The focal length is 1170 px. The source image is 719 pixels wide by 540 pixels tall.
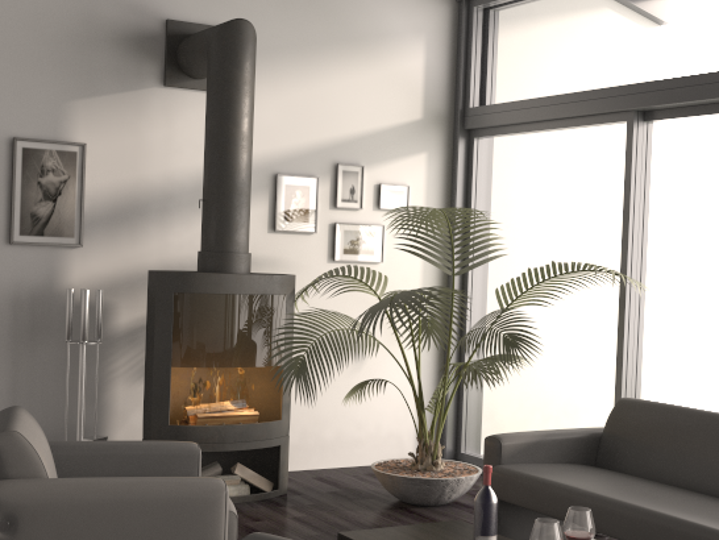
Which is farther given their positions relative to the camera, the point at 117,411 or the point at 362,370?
the point at 362,370

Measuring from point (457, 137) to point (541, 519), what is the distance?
4.15m

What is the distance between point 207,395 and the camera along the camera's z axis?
6.63m

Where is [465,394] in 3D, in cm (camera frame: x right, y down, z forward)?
(71, 83, 773)

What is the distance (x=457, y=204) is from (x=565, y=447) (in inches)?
97.2

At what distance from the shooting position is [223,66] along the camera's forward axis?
20.7ft

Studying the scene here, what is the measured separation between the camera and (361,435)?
7.52 m

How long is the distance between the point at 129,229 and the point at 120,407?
102cm

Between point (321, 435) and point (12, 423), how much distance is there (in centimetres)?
333

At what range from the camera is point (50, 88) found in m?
6.46

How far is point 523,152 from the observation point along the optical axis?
8090mm

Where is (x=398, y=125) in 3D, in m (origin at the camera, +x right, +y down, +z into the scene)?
(0.25, -0.94, 7.58)

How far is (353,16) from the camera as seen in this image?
7.39 meters

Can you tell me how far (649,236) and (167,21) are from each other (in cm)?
399

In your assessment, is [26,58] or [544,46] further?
[544,46]

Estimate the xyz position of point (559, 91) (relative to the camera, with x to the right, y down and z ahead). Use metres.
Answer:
(1.41, -1.26, 8.23)

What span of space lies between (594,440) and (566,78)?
11.0 ft

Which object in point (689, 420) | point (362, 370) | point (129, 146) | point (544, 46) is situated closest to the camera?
point (689, 420)

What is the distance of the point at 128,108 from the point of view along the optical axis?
6682 millimetres

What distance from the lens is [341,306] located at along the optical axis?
7414 mm

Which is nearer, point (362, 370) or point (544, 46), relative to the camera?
point (362, 370)

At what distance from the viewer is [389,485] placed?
6.36 m

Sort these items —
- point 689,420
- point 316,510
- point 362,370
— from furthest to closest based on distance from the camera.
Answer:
point 362,370, point 316,510, point 689,420
